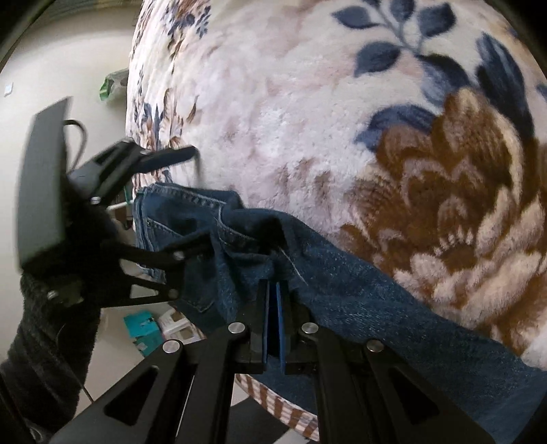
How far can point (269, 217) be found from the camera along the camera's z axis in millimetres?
135

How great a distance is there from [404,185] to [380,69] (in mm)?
66

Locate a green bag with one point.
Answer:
(112, 85)

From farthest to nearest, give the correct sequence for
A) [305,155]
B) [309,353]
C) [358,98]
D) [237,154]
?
[237,154]
[305,155]
[358,98]
[309,353]

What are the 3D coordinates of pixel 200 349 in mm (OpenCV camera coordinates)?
(-26, 43, 65)

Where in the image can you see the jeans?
(359, 290)

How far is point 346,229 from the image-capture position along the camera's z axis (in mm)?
117

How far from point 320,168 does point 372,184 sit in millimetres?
35

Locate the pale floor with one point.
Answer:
(51, 68)

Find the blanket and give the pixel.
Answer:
[307,119]

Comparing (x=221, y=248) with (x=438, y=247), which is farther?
(x=221, y=248)

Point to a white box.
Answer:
(177, 324)

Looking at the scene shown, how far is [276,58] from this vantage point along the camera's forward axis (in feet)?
0.38

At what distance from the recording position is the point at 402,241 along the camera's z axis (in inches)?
3.68

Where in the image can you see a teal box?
(143, 328)

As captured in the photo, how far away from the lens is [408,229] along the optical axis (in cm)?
9.0

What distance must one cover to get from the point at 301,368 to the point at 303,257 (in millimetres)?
71

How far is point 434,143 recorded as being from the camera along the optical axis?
6.9 cm

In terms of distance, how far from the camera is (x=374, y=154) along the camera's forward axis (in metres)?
0.10

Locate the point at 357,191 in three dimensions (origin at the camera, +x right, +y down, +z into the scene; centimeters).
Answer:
(4.8, -2.2, 10.7)

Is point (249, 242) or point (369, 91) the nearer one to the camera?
point (369, 91)

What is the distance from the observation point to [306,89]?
0.367ft

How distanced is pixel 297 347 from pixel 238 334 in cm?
2.2
